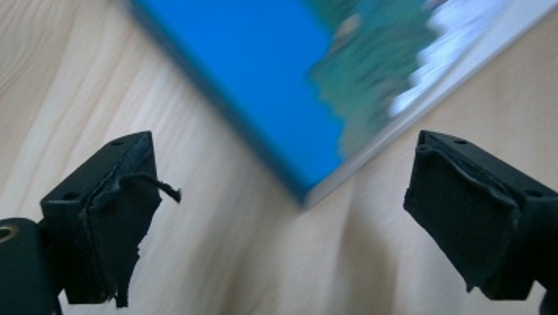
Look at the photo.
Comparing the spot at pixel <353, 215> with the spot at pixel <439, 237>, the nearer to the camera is the spot at pixel <439, 237>.
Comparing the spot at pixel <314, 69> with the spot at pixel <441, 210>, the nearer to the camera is the spot at pixel <441, 210>.
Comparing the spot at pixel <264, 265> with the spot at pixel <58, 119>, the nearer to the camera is the spot at pixel <264, 265>.
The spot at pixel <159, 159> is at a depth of 5.1 in.
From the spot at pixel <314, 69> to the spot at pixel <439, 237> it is 3.0 in.
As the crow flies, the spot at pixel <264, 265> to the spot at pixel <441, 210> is 2.3 in.
